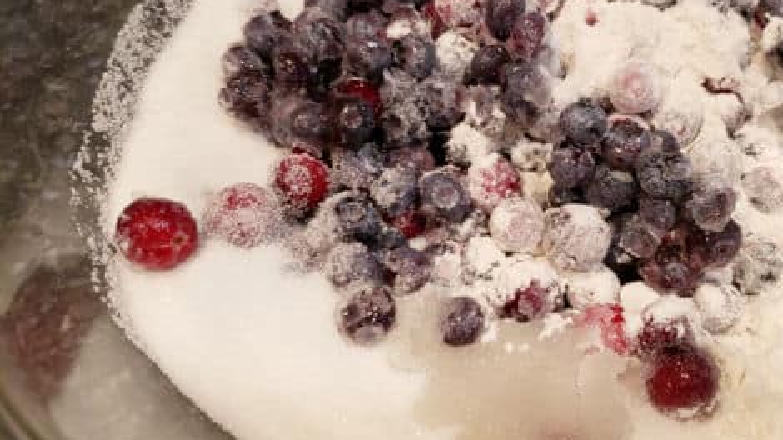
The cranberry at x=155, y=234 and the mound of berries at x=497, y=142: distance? approx. 3.1 inches
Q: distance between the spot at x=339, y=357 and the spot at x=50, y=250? approx. 2.5 inches
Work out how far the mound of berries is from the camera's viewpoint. approx. 11.1 inches
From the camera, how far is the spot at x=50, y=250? approx. 9.9 inches
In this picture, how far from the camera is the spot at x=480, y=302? approx. 10.2 inches
